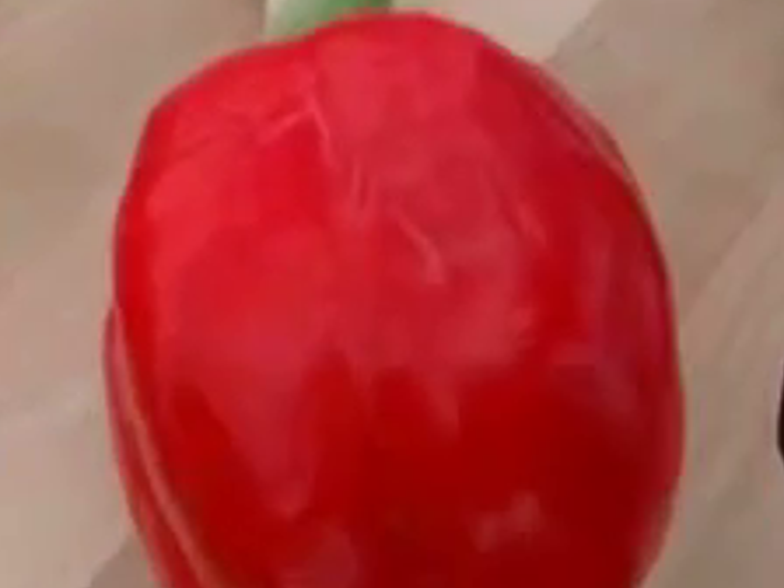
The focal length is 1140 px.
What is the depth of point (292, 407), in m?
0.120
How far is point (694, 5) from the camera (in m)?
0.228
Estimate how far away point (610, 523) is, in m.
0.122
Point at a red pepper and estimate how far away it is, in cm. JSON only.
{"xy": [393, 362], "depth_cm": 12.0}
